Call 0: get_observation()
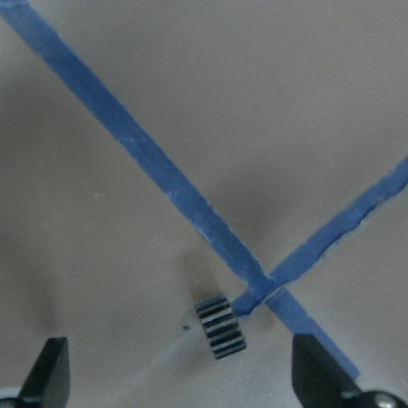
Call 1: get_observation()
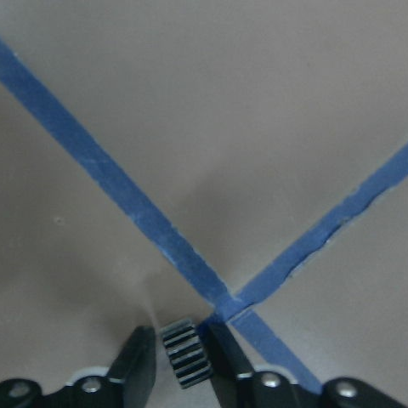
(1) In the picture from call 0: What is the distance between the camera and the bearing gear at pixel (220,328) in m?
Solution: It's roughly 0.151 metres from the lens.
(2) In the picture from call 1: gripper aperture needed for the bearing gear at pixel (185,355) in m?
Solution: About 0.013 metres, judging by the image.
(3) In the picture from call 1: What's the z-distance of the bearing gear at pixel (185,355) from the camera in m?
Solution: Its depth is about 0.140 metres.
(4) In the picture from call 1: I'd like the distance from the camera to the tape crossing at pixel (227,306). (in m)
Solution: I'd say 0.151 metres.
